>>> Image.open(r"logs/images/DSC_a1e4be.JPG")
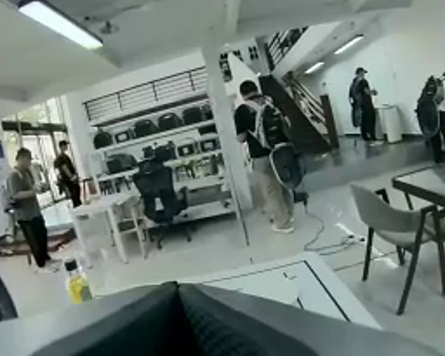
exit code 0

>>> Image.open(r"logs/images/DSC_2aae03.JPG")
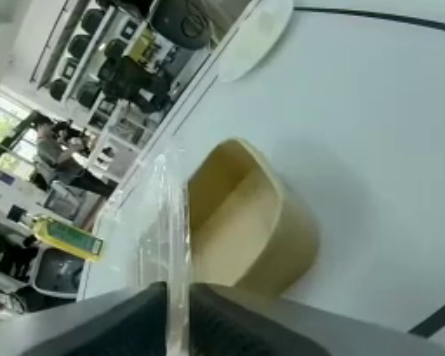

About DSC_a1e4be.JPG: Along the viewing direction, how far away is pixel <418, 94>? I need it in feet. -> 14.6ft
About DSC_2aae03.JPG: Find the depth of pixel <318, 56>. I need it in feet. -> 0.7ft
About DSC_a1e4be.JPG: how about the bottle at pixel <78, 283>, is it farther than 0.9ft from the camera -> yes
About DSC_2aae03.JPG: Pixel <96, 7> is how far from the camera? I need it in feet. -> 8.8ft
